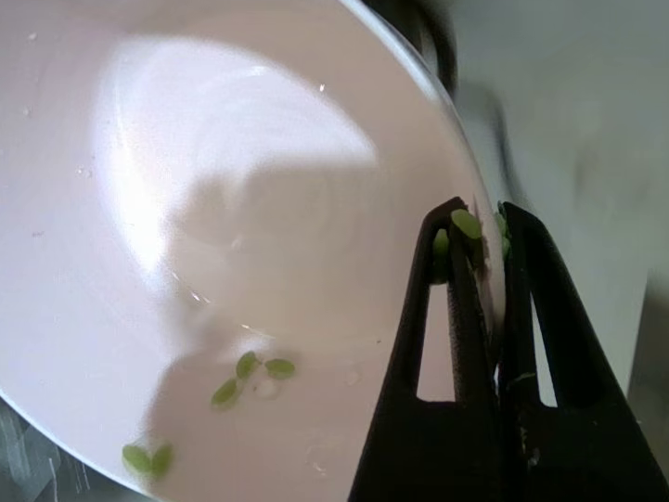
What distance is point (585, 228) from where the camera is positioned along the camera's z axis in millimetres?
543

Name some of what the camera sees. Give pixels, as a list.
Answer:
- pale pink bowl (137, 218)

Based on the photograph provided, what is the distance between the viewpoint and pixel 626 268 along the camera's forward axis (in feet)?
1.737

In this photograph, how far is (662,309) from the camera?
1.765 feet

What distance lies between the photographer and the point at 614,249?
1.757 feet

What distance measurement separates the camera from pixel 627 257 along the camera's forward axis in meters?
0.534
